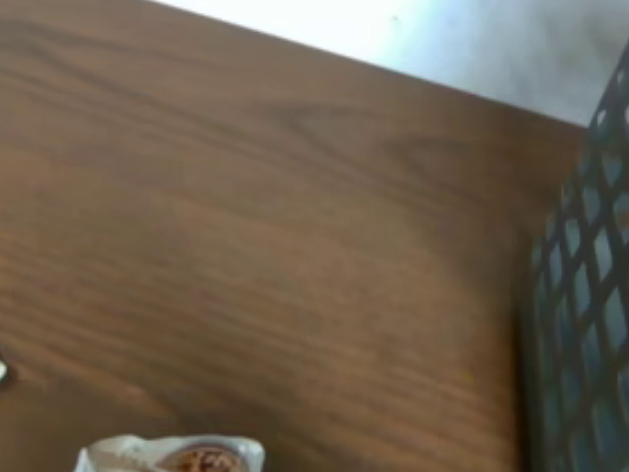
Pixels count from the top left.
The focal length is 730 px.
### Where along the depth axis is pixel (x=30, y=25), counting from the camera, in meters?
That's 0.527 m.

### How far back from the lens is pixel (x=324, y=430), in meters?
Approximately 0.363 m.

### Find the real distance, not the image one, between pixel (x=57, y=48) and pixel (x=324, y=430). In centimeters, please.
They're about 33.7 cm apart.

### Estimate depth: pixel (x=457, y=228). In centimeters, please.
Approximately 49.2 cm.

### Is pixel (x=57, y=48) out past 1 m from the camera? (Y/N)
N

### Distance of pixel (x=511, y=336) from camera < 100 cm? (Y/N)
Y

